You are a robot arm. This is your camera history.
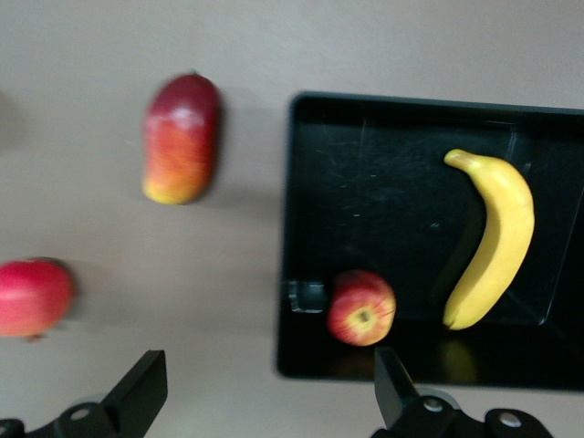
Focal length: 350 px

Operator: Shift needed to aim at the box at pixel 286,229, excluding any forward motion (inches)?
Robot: 0.1 inches to the right, then 1.8 inches up
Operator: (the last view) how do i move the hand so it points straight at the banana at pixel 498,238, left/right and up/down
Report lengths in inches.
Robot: 8.3 inches to the right, then 1.2 inches up
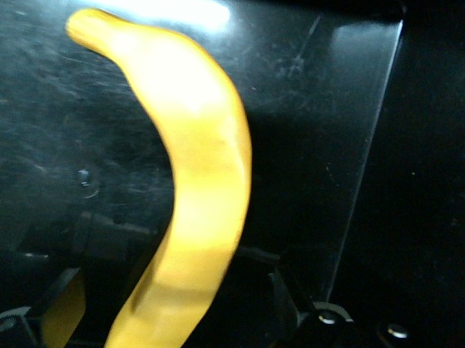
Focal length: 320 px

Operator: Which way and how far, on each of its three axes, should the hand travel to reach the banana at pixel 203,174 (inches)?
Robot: 0.4 inches to the right, then 2.2 inches up, then 1.0 inches back
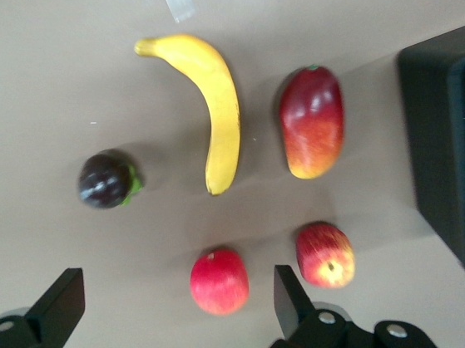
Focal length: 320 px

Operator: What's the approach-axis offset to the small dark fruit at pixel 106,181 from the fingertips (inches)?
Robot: 7.3 inches
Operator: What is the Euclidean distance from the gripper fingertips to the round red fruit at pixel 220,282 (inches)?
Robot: 9.6 inches
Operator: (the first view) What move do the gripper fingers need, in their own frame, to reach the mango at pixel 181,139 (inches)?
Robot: 3.4 inches to the left, then 4.8 inches up, then 5.7 inches forward
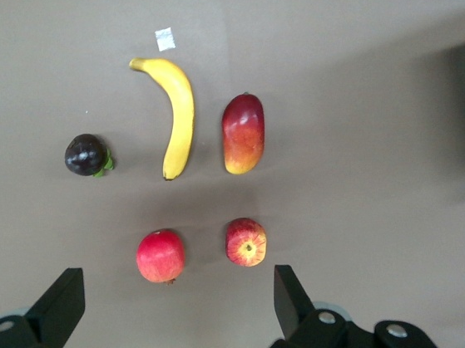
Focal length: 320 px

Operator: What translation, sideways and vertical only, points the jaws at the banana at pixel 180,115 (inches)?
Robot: 0.8 inches to the left, then 3.5 inches up
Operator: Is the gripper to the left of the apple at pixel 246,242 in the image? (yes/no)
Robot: yes
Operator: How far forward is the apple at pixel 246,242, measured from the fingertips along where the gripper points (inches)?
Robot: 12.4 inches
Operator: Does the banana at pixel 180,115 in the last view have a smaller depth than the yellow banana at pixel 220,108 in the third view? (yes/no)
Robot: no
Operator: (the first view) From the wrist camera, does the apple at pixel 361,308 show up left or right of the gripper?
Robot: right
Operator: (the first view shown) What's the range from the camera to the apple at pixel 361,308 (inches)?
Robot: 13.2 inches
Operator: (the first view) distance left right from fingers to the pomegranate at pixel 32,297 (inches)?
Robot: 9.5 inches to the left
